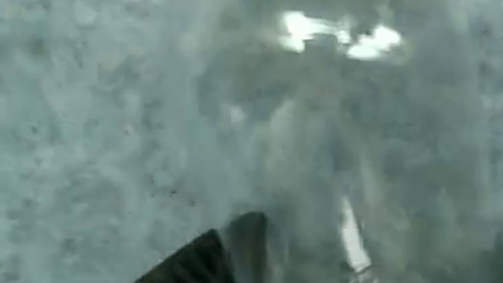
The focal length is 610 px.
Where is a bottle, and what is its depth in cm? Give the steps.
Location: (331, 86)
Edges: (194, 141), (478, 103)
Size in pixels = sqrt((478 - 194)**2 + (141 - 103)**2) = 287 px
True size ~ 5.4 cm
Distance = focal length * true size / size in pixels = 610 * 5.4 / 287 = 11.5 cm
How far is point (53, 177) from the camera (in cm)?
12.1
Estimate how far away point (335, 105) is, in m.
0.106
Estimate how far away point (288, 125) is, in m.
0.108
